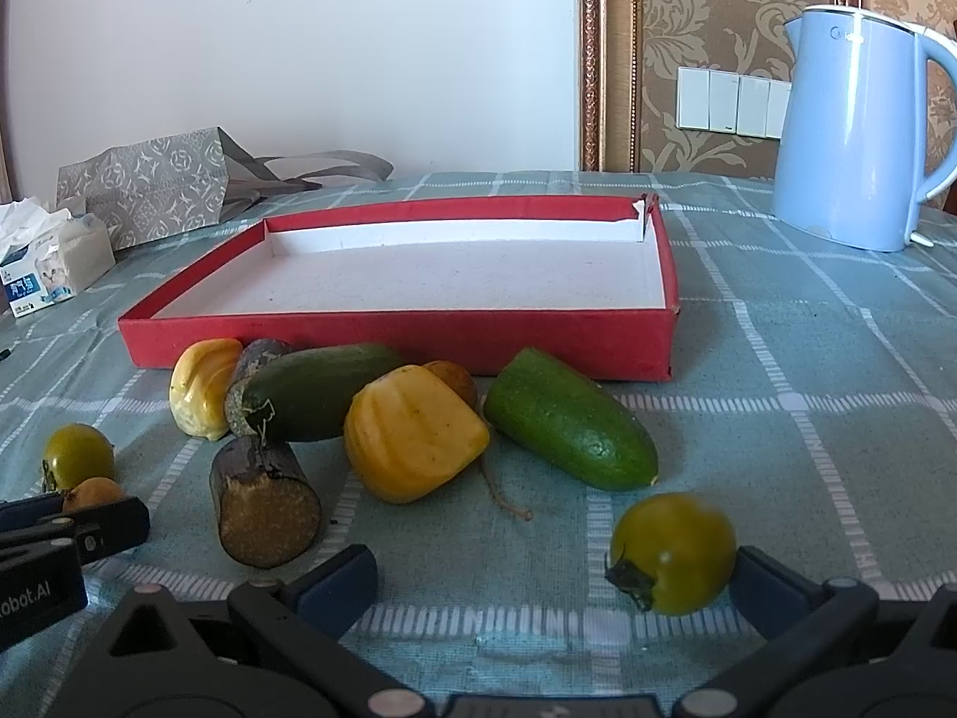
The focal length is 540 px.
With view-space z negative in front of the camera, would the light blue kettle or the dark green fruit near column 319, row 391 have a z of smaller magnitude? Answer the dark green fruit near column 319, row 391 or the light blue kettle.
the dark green fruit
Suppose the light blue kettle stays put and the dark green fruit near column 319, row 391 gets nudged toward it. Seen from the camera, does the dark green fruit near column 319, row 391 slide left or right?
right
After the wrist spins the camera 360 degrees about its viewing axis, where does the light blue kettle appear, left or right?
right
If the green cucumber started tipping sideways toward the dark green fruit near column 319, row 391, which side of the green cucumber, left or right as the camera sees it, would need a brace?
left
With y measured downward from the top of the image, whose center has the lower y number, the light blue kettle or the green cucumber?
the light blue kettle
